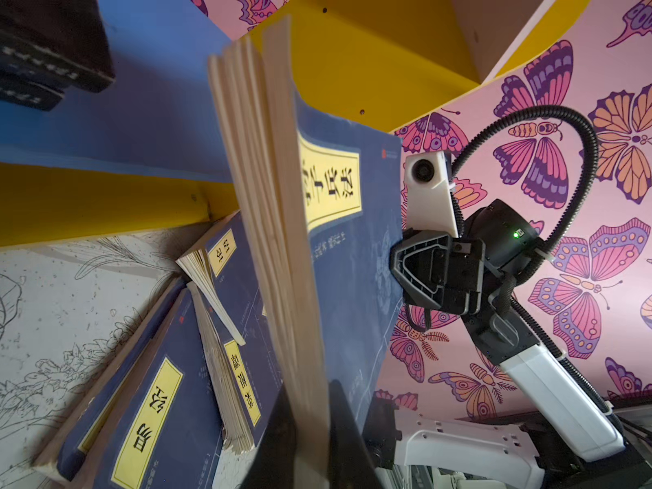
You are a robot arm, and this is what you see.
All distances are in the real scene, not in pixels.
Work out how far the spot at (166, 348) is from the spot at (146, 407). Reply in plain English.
Around 50 millimetres, point to point.
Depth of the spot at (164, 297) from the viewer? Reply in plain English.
Close to 296 millimetres.
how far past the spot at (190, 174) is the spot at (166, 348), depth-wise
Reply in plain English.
60 millimetres, approximately.
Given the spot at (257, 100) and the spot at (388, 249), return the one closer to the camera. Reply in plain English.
The spot at (257, 100) is closer to the camera.
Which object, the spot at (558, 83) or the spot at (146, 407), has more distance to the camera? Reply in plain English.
I think the spot at (558, 83).
